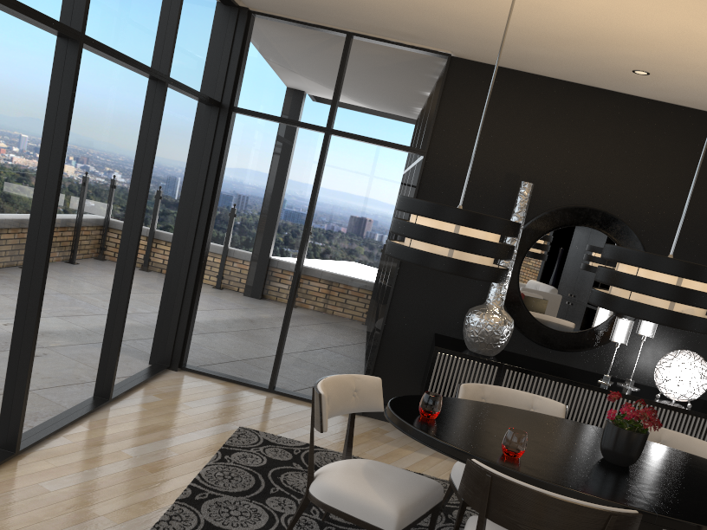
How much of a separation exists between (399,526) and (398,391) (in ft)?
9.16

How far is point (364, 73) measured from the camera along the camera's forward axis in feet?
18.7

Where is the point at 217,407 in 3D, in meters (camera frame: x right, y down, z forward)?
(-0.95, 0.99, 5.23)

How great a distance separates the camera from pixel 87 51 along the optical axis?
12.1ft

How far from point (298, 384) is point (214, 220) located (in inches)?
55.9

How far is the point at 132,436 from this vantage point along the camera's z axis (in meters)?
4.34

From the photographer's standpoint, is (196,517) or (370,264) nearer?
(196,517)

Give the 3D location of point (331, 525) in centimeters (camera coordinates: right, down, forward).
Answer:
(-11, 131, 374)

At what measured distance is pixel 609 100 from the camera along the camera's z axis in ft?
18.3

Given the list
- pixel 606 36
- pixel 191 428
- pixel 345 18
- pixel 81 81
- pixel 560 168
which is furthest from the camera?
pixel 560 168

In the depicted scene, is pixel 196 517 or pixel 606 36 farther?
pixel 606 36

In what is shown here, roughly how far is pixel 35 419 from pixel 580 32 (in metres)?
3.56

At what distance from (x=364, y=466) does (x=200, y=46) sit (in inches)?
122

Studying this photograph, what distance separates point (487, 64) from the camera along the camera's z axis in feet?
18.5

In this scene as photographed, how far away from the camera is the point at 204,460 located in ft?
13.9

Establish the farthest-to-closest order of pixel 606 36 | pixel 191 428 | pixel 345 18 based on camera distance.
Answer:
1. pixel 345 18
2. pixel 191 428
3. pixel 606 36

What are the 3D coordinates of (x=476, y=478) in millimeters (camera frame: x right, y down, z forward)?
(448, 777, 2740)

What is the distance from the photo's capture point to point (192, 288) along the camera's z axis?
5.81m

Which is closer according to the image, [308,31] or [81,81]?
[81,81]

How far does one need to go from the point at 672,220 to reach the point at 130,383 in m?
4.00

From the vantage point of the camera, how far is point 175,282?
5.73 m

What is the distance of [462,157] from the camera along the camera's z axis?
18.7ft

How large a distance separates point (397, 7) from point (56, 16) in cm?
204
